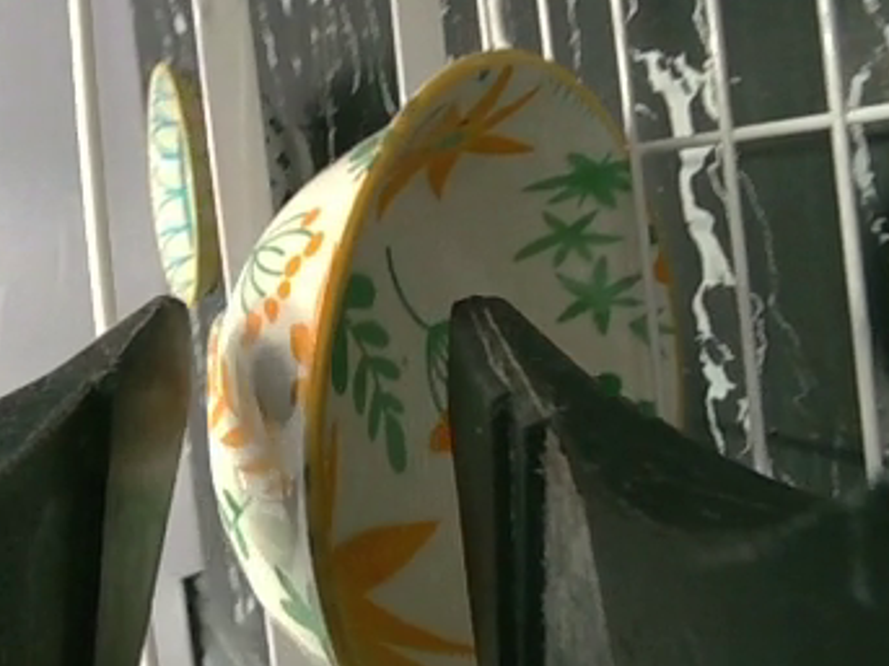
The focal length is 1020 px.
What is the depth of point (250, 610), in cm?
74.4
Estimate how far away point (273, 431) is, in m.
0.148
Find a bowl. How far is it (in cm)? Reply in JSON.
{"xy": [496, 187], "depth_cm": 20.4}
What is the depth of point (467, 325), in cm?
13.3
